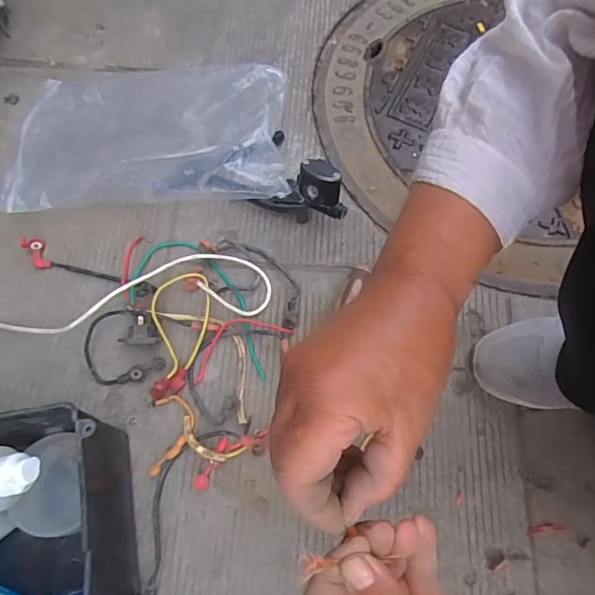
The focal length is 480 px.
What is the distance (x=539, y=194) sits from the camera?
251 mm

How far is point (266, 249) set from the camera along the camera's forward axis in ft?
1.90

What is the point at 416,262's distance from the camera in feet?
0.78

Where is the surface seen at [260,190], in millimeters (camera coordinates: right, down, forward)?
(-40, -118, 539)

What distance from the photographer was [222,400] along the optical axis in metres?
0.51

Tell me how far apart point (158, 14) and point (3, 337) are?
0.53 meters

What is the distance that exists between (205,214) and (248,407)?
24.4 centimetres

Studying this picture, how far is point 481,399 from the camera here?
1.652 ft

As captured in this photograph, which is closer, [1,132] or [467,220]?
[467,220]

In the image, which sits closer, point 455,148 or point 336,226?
point 455,148

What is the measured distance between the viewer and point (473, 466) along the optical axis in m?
0.48

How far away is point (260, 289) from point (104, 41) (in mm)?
465

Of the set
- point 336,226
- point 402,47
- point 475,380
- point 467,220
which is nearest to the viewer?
point 467,220

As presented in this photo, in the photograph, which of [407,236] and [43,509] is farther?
[43,509]

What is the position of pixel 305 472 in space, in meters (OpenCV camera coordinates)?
(0.004, 0.074, 0.201)

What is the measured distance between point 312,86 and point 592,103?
0.50m

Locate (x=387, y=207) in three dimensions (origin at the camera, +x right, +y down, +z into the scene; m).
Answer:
(0.114, -0.113, 0.604)

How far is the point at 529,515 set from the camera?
45.5cm

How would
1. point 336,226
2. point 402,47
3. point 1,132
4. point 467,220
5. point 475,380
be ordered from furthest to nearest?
1. point 402,47
2. point 1,132
3. point 336,226
4. point 475,380
5. point 467,220

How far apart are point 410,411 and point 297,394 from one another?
0.170 feet

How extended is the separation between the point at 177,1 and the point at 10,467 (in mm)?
708

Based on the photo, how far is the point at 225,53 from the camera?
714mm

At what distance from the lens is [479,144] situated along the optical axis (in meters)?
0.25
